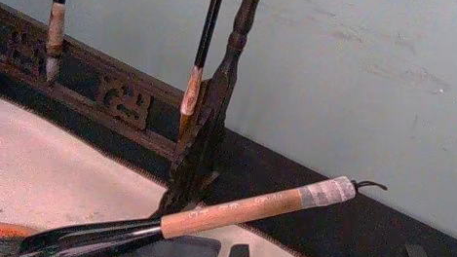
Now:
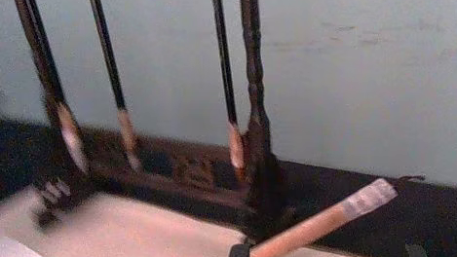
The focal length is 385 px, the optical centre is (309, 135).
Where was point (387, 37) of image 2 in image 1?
[362, 37]
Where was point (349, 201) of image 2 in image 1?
[308, 190]
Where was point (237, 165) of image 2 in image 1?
[184, 113]
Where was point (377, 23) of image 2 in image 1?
[358, 20]
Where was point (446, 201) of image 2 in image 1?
[361, 208]
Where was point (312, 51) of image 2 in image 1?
[283, 21]
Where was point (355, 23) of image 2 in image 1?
[337, 11]
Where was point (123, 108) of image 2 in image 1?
[60, 2]
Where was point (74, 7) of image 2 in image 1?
out of view
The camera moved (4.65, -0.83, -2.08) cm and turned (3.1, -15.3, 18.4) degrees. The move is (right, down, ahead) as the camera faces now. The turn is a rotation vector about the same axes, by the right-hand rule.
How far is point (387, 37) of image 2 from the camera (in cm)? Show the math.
In image 1: (362, 37)
Lens distortion: small
With the camera's turn undone = (362, 37) rotated by (-3.1, 15.3, -18.4) degrees = (437, 24)
Shift in x = 437 - 387 = 50 px
Pixels from centre = 437 - 309 = 128 px
Depth = (focal length · move right - pixels from centre · move ahead) / shift = (385 · 4.65 - 128 · (-2.08)) / 50 = (1790.25 - (-266.24)) / 50 = 2056.49 / 50 = 41.1 cm
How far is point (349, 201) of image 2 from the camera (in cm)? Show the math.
In image 1: (308, 190)
Lens distortion: small
With the camera's turn undone = (308, 190) rotated by (-3.1, 15.3, -18.4) degrees = (434, 194)
Shift in x = 434 - 349 = 85 px
Pixels from centre = 434 - 309 = 125 px
Depth = (focal length · move right - pixels from centre · move ahead) / shift = (385 · 4.65 - 125 · (-2.08)) / 85 = (1790.25 - (-260)) / 85 = 2050.25 / 85 = 24.1 cm
